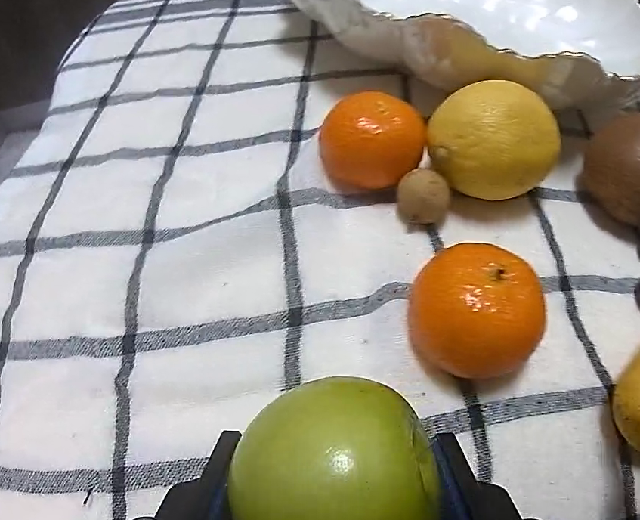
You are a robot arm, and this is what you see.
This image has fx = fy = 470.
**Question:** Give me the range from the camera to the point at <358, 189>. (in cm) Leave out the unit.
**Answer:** 20.1

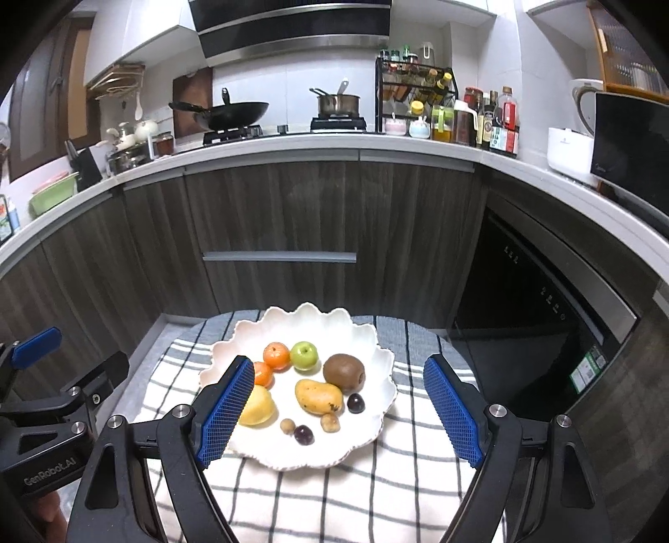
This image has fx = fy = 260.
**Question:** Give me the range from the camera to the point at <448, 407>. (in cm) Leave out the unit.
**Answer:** 8.7

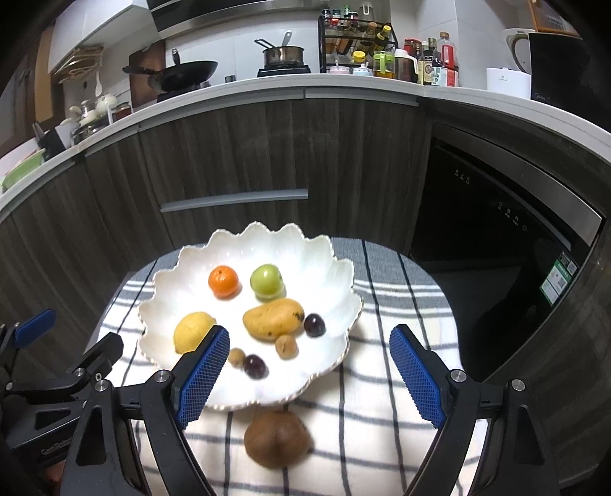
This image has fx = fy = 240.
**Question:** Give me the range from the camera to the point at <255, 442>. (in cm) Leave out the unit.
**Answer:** 16.0

